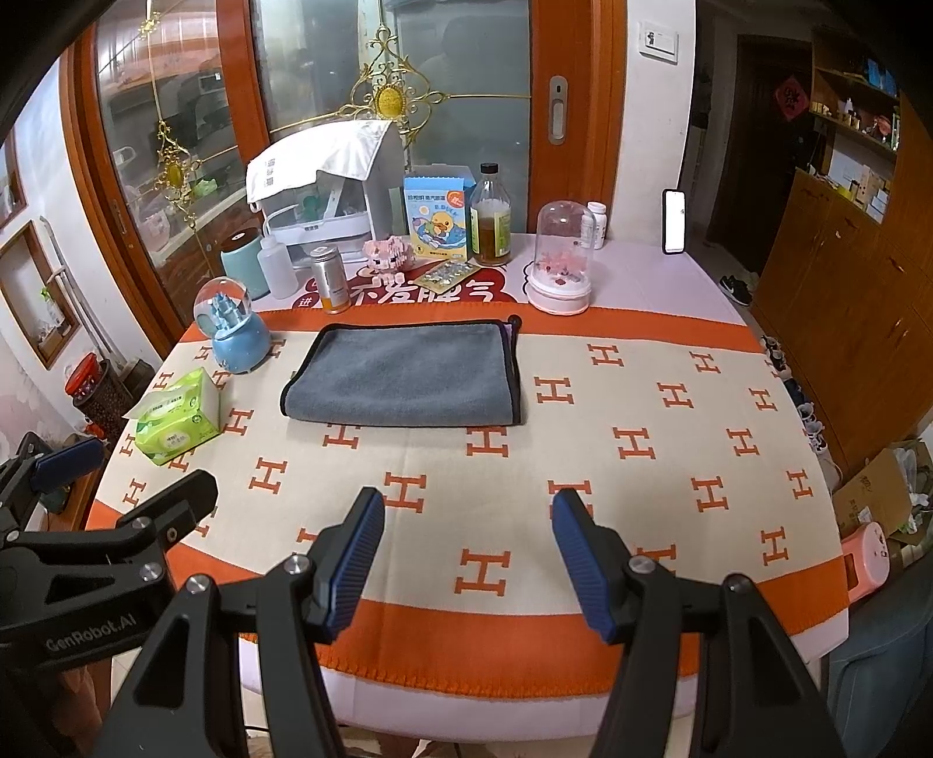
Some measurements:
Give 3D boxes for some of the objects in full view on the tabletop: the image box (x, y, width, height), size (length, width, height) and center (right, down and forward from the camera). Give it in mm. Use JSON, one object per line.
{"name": "gray towel", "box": [280, 316, 241, 111], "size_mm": [292, 179, 30], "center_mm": [-81, -15, 458]}

